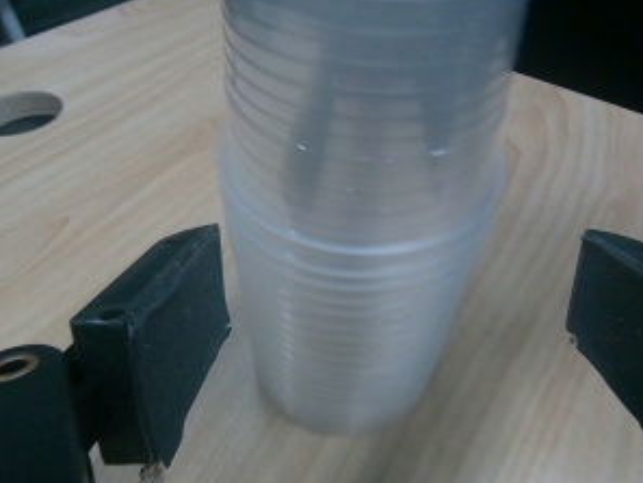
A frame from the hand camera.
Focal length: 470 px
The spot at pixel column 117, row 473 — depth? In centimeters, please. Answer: 15.6 cm
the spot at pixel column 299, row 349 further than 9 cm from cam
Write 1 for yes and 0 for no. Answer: 1
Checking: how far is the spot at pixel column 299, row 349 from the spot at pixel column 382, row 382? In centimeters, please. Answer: 2.6 cm
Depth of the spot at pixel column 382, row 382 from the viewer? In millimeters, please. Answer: 137 mm
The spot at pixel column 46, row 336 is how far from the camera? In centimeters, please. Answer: 19.4 cm
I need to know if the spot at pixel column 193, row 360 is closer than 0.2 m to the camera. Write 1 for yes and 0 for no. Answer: 1
